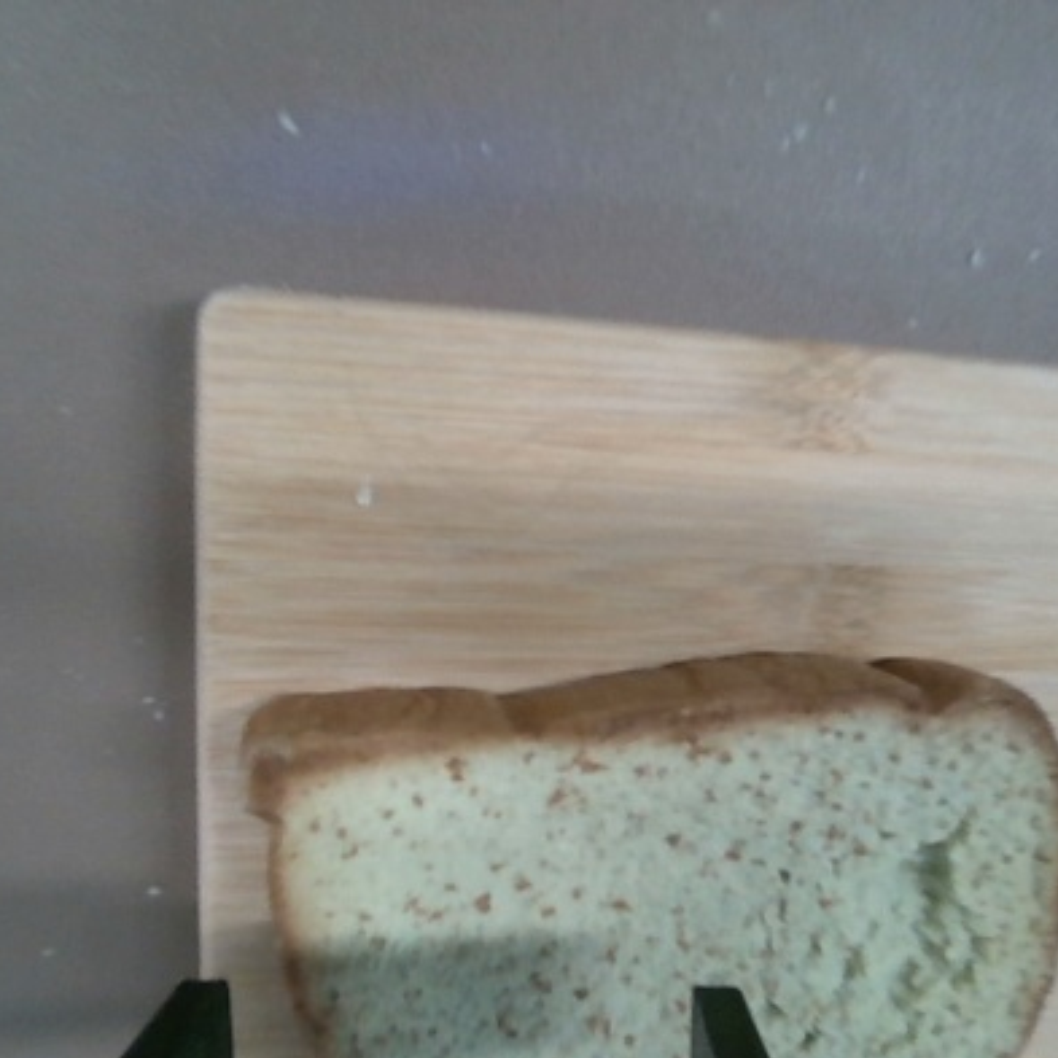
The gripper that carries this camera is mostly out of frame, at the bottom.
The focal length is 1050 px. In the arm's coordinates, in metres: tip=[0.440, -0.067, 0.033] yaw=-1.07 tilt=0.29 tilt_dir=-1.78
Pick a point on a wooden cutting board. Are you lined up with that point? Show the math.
Wooden cutting board: at (558, 485)
Where the gripper would land: (459, 997)
Offset right in the image ≈ 0.021 m
Offset up in the image ≈ 0.082 m
Image right, in the arm's axes = (cos(yaw), sin(yaw)) = (cos(-1.07), sin(-1.07)) = (0.480, -0.877)
Image up, in the arm's axes = (-sin(yaw), cos(yaw)) = (0.877, 0.480)
Move = offset right · image right + offset up · image up = 0.021 · (0.480, -0.877) + 0.082 · (0.877, 0.480) = (0.082, 0.021) m
New position = tip + move = (0.440, -0.067) + (0.082, 0.021) = (0.522, -0.046) m
Distance to move = √(0.082² + 0.021²) = 0.085 m
Lined up (within 0.02 m)? 0.085 ≥ 0.02, so no
